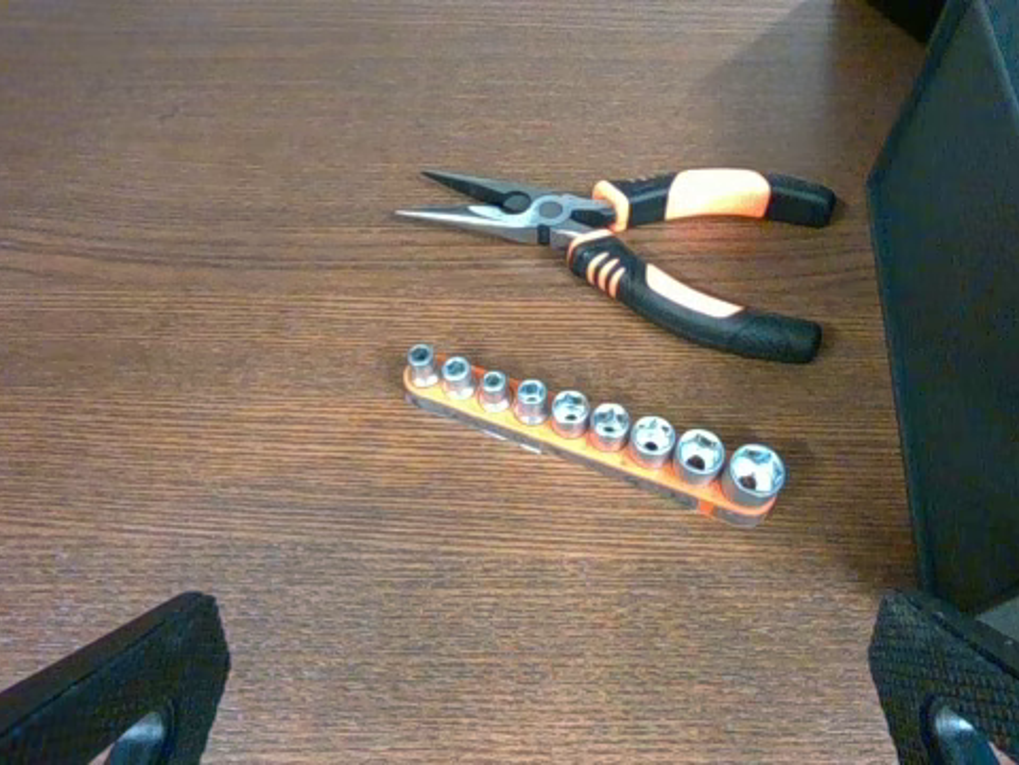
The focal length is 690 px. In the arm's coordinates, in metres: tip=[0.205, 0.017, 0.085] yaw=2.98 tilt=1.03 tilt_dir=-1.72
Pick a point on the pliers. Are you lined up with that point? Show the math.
Pliers: at (536, 215)
Going straight down, the gripper lands at: (555, 723)
Gap right in the picture ≈ -0.008 m
Gap up in the picture ≈ 0.172 m
Picture right, in the arm's axes = (cos(yaw), sin(yaw)) = (cos(2.98), sin(2.98)) = (-0.987, 0.161)
Picture up, in the arm's axes = (-sin(yaw), cos(yaw)) = (-0.161, -0.987)
Move = gap right * picture right + gap up * picture up = -0.008 * (-0.987, 0.161) + 0.172 * (-0.161, -0.987) = (-0.020, -0.171) m
New position = tip + move = (0.205, 0.017) + (-0.020, -0.171) = (0.185, -0.154) m
Distance to move = sqrt((-0.020)^2 + (-0.171)^2) = 0.172 m
Lined up (within 0.02 m)? 0.172 >= 0.02, so no
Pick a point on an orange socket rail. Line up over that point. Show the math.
Orange socket rail: at (536, 436)
Going straight down, the gripper lands at: (555, 723)
Gap right in the picture ≈ -0.006 m
Gap up in the picture ≈ 0.080 m
Picture right, in the arm's axes = (cos(yaw), sin(yaw)) = (cos(2.98), sin(2.98)) = (-0.987, 0.161)
Picture up, in the arm's axes = (-sin(yaw), cos(yaw)) = (-0.161, -0.987)
Move = gap right * picture right + gap up * picture up = -0.006 * (-0.987, 0.161) + 0.080 * (-0.161, -0.987) = (-0.007, -0.080) m
New position = tip + move = (0.205, 0.017) + (-0.007, -0.080) = (0.198, -0.063) m
Distance to move = sqrt((-0.007)^2 + (-0.080)^2) = 0.080 m
Already lined up (within 0.02 m)? 0.080 >= 0.02, so no
